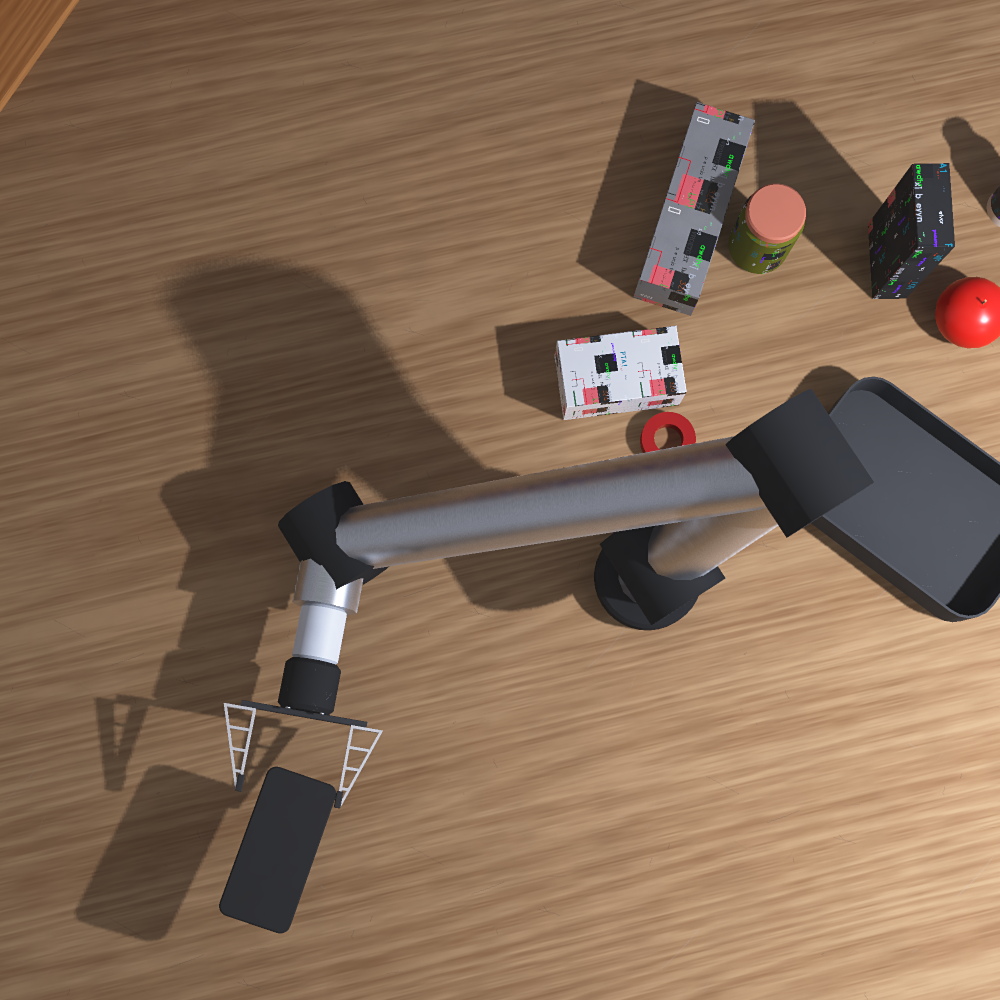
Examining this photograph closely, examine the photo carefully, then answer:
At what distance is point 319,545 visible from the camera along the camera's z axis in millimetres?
1549

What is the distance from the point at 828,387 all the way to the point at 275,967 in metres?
0.862

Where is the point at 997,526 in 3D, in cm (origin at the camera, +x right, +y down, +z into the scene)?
(54.3, 2.9, 167.2)

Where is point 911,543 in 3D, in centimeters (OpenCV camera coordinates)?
(44.8, 4.7, 166.8)

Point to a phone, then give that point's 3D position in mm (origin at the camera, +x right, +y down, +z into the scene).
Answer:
(277, 850), at (-220, 346, 1511)

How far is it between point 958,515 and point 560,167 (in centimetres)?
58.8

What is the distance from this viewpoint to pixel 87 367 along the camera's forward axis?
1695 mm

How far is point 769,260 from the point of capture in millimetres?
1664

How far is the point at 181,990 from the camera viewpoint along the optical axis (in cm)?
159.3

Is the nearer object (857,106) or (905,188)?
(905,188)

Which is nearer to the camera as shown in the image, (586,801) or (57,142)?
(586,801)

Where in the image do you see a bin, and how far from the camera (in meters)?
(919,502), 1.675 meters

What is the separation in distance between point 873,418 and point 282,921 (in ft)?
2.704

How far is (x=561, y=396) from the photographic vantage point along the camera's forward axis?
1.674 m

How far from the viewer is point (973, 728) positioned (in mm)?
1641

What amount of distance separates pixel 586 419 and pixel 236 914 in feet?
2.090

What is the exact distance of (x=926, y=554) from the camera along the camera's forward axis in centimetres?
166.7

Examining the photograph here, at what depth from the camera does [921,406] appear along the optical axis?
1.637m
